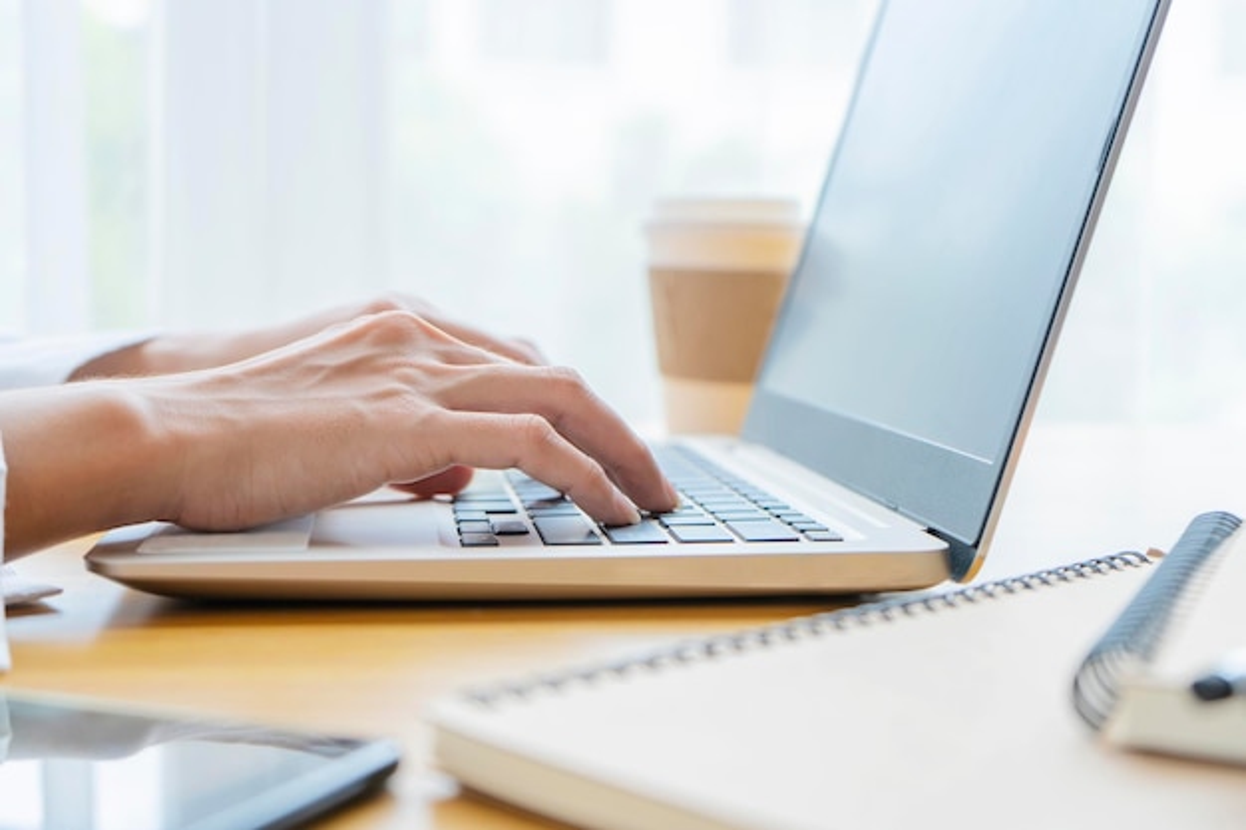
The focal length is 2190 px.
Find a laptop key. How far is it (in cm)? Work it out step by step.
Location: (763, 530)
Opposite edges: (727, 526), (799, 534)
Apparent span = √((799 - 727)² + (534 - 526)²) = 72 px
Real span ≈ 2.0 cm
Distance = focal length · real span / apparent span = 2190 · 2.0 / 72 = 60.8 cm
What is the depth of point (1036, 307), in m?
0.601
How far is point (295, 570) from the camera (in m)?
0.562
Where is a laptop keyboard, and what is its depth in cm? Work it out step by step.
Location: (689, 522)
Opposite edges: (454, 514), (832, 530)
Apparent span = √((832 - 454)² + (530 - 514)²) = 378 px
Real span ≈ 11.0 cm
Distance = focal length · real span / apparent span = 2190 · 11.0 / 378 = 63.7 cm
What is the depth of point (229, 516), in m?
0.588
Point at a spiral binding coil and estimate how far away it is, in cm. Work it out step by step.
Location: (807, 629)
Opposite edges: (466, 695), (1147, 558)
Apparent span = √((1147 - 466)² + (695 - 558)²) = 695 px
Real span ≈ 15.5 cm
Distance = focal length · real span / apparent span = 2190 · 15.5 / 695 = 48.8 cm
